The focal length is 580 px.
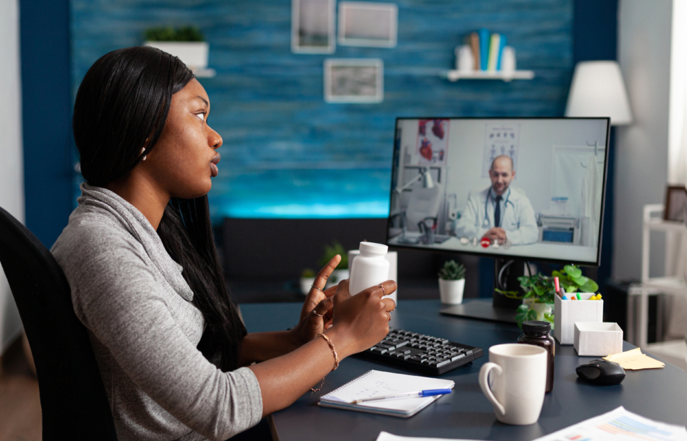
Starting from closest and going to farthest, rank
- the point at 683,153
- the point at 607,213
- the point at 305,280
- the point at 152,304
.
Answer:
the point at 152,304 → the point at 305,280 → the point at 683,153 → the point at 607,213

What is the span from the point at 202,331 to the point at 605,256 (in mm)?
4011

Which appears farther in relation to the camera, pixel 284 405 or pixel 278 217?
pixel 278 217

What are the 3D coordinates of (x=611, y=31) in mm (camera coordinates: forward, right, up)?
(4301, 1981, 1393)

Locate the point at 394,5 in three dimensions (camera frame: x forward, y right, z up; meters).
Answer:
(4.05, 0.36, 1.50)

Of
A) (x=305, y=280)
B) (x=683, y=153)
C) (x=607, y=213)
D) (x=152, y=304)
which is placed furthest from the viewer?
(x=607, y=213)

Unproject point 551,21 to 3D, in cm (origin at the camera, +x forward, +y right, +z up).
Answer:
(420, 150, 143)

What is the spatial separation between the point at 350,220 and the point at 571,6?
7.37ft

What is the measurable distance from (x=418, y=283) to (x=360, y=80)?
5.00ft

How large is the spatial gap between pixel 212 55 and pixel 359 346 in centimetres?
337

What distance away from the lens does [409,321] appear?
1483mm

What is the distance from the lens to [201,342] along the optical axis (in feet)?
3.76

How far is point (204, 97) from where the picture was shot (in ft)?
3.60

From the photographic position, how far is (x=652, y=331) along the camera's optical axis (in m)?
3.50

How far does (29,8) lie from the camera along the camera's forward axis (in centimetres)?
372

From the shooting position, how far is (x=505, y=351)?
2.89 ft

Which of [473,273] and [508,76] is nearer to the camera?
[473,273]

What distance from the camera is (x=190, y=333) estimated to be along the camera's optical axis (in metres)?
1.05

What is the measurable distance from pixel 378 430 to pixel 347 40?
3.56m

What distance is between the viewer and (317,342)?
96cm

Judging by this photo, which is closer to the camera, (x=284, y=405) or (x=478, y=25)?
(x=284, y=405)

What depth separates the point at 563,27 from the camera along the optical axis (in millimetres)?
4215

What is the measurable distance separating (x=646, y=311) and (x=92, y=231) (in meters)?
3.37
